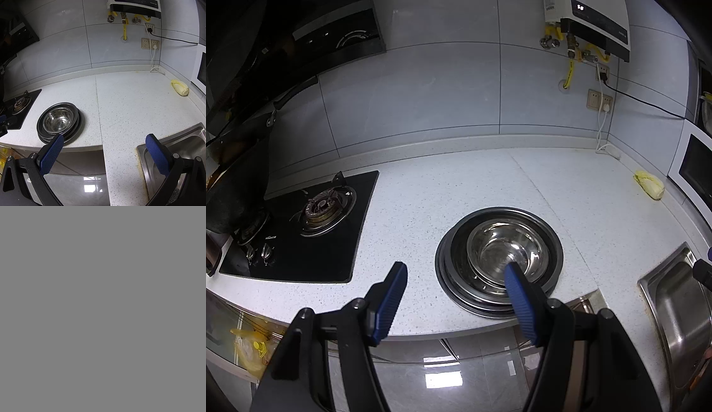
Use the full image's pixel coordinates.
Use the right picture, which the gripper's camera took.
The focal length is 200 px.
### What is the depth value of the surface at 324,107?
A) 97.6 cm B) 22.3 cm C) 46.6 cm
C

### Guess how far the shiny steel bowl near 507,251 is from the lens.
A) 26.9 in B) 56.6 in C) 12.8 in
C

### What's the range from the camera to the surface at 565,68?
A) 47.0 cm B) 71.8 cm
A

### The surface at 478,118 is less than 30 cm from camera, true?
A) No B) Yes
A

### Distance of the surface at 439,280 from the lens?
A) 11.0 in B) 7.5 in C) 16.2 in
A

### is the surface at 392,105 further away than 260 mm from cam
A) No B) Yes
B

